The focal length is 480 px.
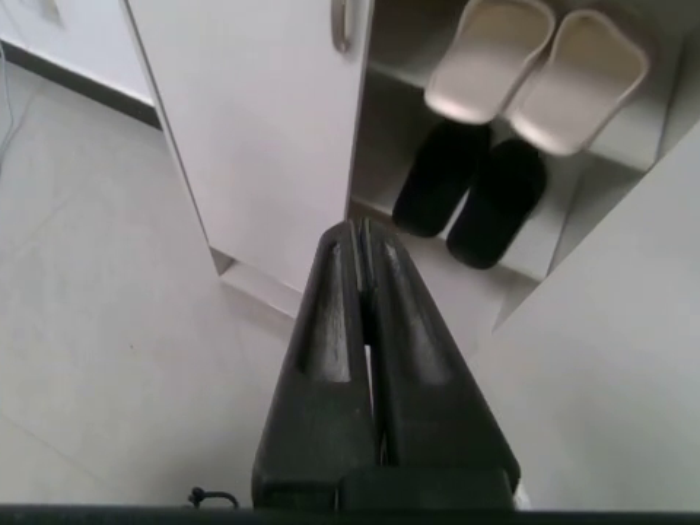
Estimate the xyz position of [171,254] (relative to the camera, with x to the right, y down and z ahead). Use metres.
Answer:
(-0.417, -0.019, 1.095)

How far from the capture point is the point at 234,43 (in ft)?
1.39

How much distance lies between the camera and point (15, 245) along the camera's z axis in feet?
3.61

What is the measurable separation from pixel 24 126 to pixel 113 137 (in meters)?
0.27

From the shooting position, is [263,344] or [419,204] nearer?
[419,204]

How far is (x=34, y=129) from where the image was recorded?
4.122 ft

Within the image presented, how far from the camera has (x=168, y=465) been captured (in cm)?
90.7

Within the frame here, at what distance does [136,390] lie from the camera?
963 millimetres

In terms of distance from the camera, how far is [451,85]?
0.50 m

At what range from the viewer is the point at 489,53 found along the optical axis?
1.651 feet

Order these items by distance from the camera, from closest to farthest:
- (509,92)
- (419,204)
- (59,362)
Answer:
(509,92)
(419,204)
(59,362)

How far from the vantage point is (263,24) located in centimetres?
39.6

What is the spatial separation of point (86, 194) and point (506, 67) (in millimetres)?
1071

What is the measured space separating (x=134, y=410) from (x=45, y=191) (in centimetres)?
63.2

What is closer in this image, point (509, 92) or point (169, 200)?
point (509, 92)

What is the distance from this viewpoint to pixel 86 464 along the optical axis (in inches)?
35.53

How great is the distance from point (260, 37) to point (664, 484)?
814 mm

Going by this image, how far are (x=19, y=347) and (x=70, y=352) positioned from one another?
117mm

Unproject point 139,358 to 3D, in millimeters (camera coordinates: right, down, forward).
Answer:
(-446, 202, 989)

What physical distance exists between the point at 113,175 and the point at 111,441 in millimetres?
654

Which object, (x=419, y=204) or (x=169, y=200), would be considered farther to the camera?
(x=169, y=200)

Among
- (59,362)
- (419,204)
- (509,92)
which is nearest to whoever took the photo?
(509,92)

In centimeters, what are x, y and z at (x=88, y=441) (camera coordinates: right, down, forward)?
(-51.9, 35.4, 92.0)
